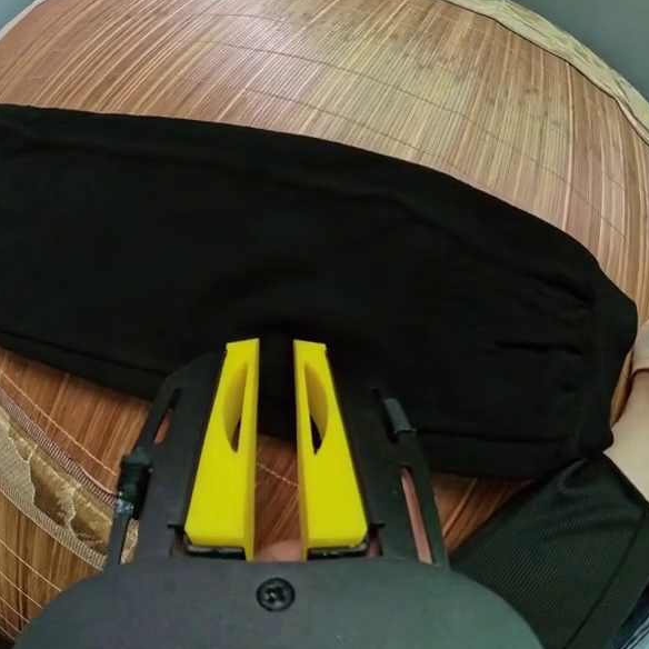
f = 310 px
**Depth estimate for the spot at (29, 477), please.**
15.6 cm

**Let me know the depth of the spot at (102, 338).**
17.4 cm

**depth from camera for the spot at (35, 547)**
13.7 cm

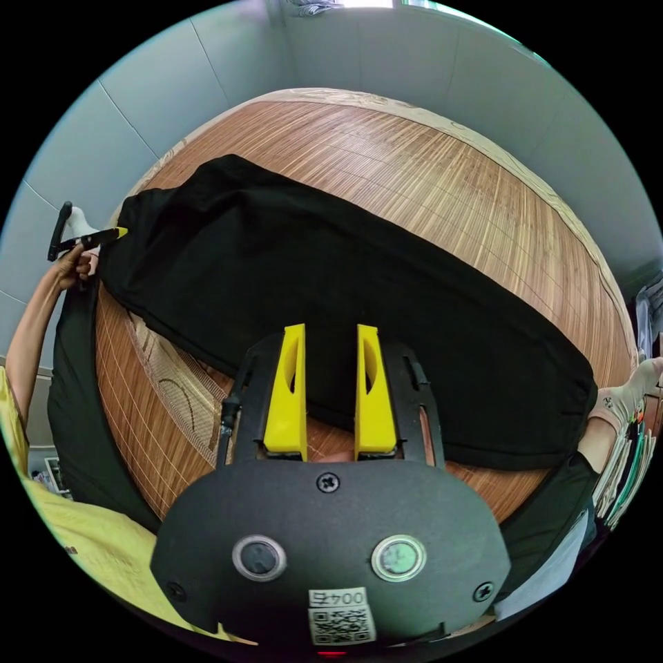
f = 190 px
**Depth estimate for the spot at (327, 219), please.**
20.0 cm

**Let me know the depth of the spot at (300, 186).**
21.6 cm

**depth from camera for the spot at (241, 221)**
20.8 cm

